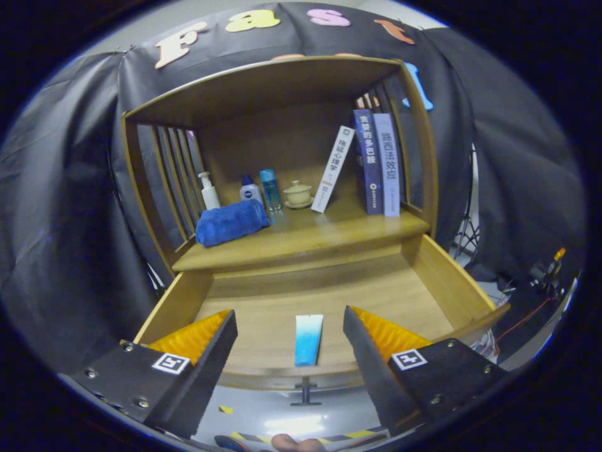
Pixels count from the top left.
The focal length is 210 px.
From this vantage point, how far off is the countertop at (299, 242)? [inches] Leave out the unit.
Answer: 15.2
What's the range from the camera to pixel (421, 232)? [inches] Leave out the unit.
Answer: 14.0
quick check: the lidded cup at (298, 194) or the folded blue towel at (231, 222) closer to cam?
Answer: folded blue towel
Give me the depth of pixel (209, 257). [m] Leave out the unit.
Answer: 0.376
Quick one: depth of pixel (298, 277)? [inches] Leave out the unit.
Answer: 18.1
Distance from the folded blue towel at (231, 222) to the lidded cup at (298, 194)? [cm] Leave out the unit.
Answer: 21.0
